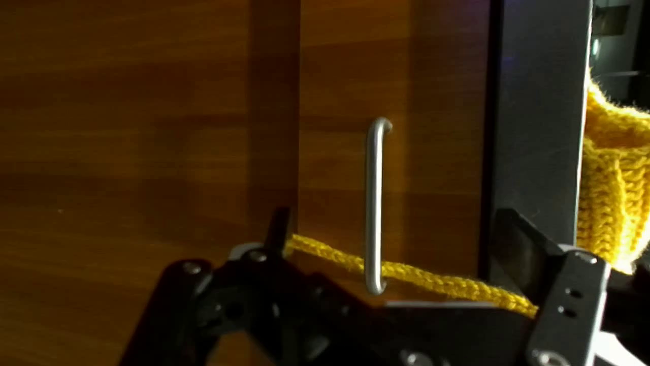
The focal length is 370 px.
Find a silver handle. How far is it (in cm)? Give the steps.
Pixel: (375, 203)
Edges: (372, 293), (380, 117)
Span in pixels = sqrt((380 - 372)^2 + (293 - 117)^2) = 176 px
True span: about 10.0 cm
Distance = focal length * true span / span in pixels = 370 * 10.0 / 176 = 21.0 cm
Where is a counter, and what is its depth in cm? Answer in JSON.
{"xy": [541, 127], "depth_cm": 19.2}
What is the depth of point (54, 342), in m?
0.359
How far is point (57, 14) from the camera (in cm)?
32.4
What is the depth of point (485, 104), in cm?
20.3
